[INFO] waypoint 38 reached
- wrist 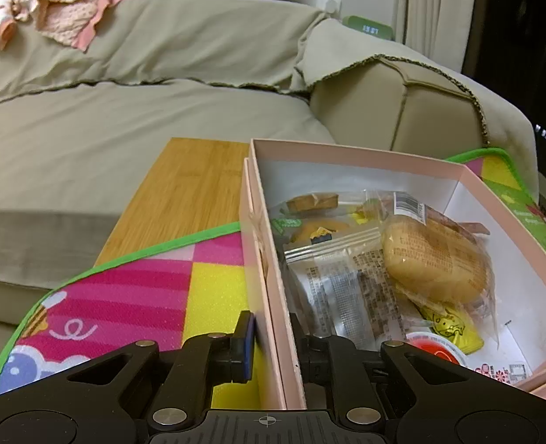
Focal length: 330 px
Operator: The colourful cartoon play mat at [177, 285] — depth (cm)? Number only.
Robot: 19.2
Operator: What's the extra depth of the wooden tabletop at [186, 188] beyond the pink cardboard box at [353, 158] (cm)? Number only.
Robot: 6.4
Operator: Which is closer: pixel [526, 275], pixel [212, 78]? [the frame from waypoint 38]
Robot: pixel [526, 275]
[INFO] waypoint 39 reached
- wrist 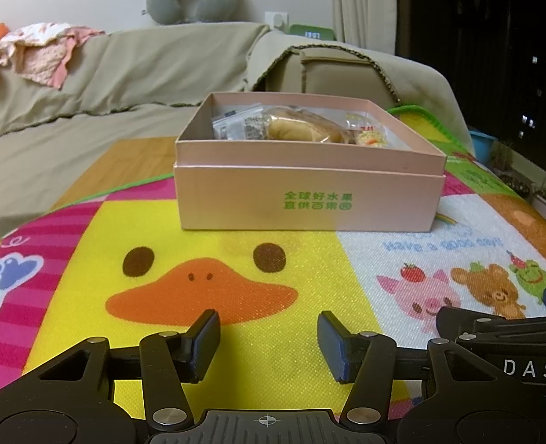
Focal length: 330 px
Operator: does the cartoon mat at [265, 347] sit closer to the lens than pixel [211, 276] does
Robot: Yes
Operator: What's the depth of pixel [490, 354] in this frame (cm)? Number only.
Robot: 9.2
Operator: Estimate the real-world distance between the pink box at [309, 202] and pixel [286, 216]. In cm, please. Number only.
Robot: 2.0
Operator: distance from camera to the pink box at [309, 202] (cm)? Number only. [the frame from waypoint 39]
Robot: 22.9
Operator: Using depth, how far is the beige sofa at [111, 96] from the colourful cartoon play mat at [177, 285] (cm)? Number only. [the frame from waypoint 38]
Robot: 69.2
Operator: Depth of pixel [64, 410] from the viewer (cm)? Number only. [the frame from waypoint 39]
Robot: 5.2
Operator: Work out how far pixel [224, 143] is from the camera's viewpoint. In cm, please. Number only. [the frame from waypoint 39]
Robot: 20.6
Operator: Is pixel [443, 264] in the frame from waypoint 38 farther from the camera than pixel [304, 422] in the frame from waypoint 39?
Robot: Yes
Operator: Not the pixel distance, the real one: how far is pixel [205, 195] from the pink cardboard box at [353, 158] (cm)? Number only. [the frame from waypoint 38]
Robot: 13.5
